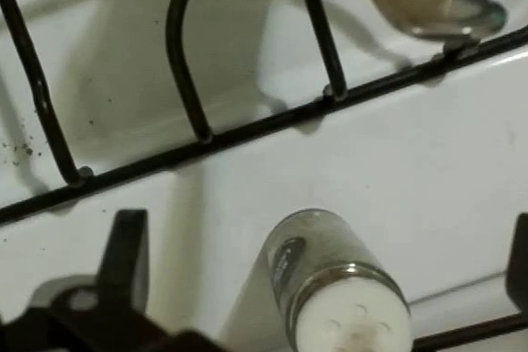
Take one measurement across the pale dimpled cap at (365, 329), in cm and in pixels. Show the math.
Actual size ≈ 3.8 cm
Endpoints: (295, 329), (410, 329)
Size in pixels = 410 − 295 = 115 px
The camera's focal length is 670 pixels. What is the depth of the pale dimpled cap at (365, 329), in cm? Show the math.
Distance = focal length × actual size ÷ size in pixels = 670 × 3.8 ÷ 115 = 22.1 cm
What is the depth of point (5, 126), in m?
0.319
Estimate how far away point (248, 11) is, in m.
0.311
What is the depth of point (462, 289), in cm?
31.2
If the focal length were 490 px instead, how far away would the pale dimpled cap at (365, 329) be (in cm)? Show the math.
Distance = focal length × actual size ÷ size in pixels = 490 × 3.8 ÷ 115 = 16.2 cm
